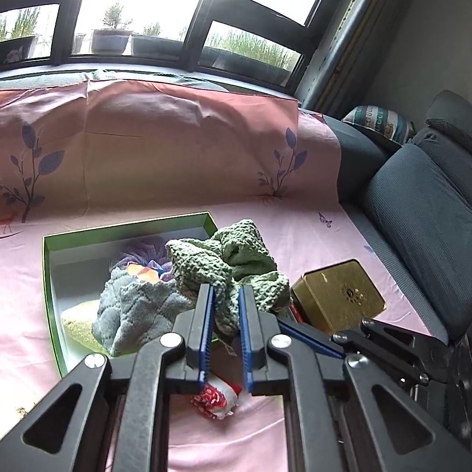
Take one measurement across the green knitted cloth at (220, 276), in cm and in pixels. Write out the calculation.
Physical size ≈ 5.5 cm
Edge pixels: (185, 295), (269, 252)
Size in pixels = √((269 - 185)² + (295 - 252)²) = 94 px
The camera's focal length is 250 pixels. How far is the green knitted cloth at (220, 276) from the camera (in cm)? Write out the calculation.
Depth = focal length × physical size / size in pixels = 250 × 5.5 / 94 = 14.6 cm
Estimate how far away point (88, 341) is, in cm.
24.9
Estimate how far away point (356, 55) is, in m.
0.913
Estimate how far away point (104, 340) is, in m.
0.223
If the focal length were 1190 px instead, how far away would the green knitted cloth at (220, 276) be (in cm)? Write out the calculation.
Depth = focal length × physical size / size in pixels = 1190 × 5.5 / 94 = 69.6 cm
